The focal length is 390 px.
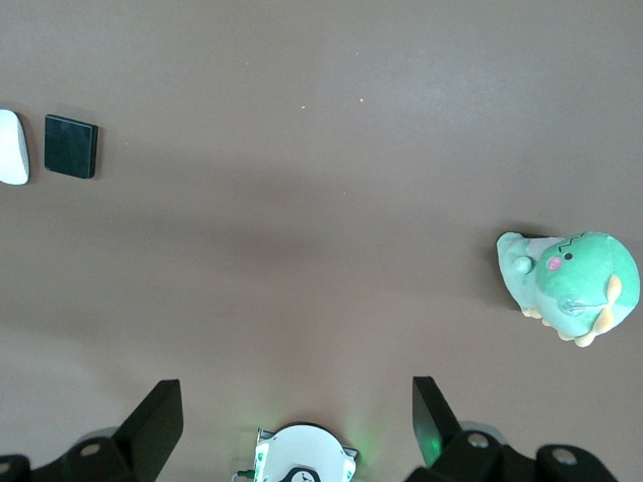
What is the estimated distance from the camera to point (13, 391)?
75.7 cm

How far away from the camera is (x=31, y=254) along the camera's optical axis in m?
0.67

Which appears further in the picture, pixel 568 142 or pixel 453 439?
pixel 568 142

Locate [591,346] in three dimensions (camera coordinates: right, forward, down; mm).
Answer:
(442, 633, 173)

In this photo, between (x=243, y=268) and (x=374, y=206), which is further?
(x=243, y=268)

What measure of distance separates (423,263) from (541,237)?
0.594 feet

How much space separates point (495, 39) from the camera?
0.52 m

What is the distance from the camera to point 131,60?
0.56 metres

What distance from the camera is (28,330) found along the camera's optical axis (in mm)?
713

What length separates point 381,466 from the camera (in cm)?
73.7

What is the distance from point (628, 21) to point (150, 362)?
35.09 inches

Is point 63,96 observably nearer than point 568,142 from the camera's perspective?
No

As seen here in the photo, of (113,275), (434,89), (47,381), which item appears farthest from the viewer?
(47,381)

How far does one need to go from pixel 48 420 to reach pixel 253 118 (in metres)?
0.72

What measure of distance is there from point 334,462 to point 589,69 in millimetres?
719

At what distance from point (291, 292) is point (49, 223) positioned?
0.42m

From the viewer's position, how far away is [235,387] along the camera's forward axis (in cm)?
71.1

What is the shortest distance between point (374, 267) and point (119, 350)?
0.48m

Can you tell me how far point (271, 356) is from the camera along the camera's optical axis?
2.253 ft

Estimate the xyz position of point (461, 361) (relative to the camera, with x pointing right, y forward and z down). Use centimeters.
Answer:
(23.7, 66.0, 20.4)

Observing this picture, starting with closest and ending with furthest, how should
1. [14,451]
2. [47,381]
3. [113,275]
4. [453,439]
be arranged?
[453,439] < [113,275] < [47,381] < [14,451]

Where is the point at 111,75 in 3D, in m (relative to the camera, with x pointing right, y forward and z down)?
(-0.308, 0.573, -0.243)

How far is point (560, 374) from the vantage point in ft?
2.14
